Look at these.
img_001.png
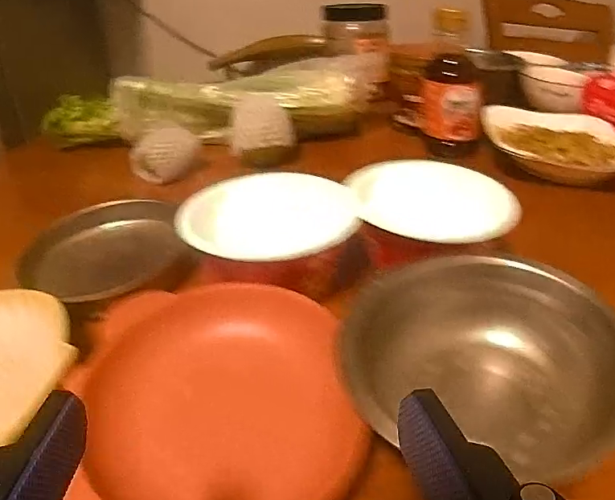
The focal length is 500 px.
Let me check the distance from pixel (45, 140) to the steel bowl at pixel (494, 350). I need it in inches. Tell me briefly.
Around 26.8 inches, point to point.

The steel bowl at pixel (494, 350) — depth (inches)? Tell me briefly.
Looks like 10.0 inches.

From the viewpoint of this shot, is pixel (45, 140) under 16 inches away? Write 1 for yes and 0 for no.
0

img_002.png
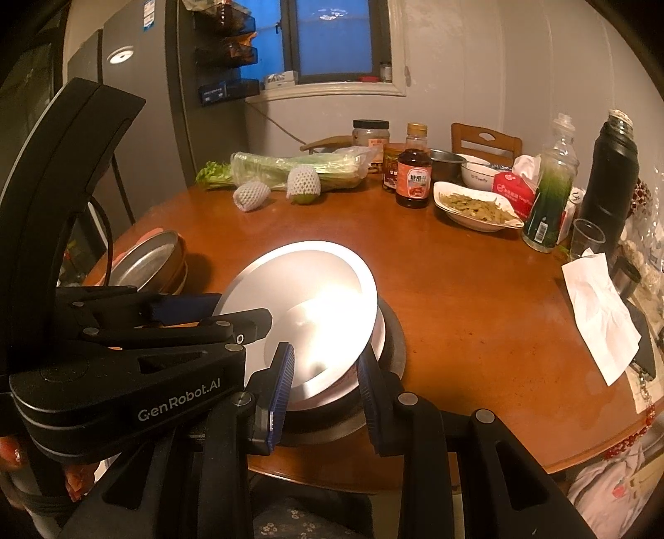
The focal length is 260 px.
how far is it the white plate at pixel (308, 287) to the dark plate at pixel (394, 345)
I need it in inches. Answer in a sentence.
The distance is about 2.9 inches.

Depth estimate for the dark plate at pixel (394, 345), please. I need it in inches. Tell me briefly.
Maybe 6.5 inches.

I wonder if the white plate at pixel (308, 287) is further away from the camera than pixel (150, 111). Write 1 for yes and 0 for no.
0

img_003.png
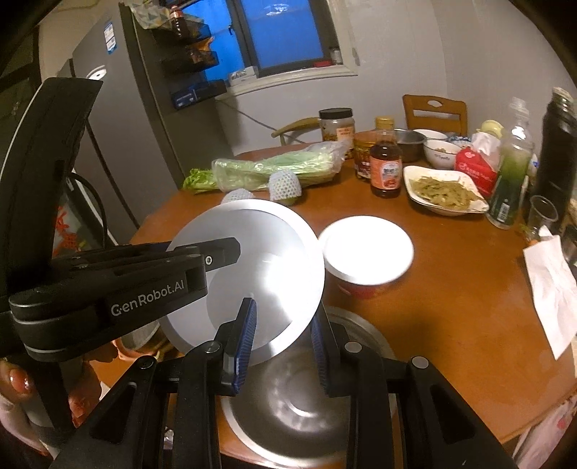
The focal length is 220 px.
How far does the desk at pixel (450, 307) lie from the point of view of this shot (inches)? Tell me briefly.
7.9 inches, roughly.

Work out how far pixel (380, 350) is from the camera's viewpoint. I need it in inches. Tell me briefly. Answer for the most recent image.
Estimated at 6.1 inches.

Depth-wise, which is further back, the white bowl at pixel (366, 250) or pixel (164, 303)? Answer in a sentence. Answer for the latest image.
The farther one is the white bowl at pixel (366, 250).

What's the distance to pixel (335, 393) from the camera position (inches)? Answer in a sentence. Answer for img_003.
I'd say 2.6 inches.

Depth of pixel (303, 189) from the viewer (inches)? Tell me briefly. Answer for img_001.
Maybe 13.1 inches.

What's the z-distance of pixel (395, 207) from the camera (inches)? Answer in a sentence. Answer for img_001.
It's 13.4 inches away.

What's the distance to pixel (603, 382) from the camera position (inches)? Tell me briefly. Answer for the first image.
7.8 inches, roughly.

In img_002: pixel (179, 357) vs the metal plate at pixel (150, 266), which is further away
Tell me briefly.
the metal plate at pixel (150, 266)

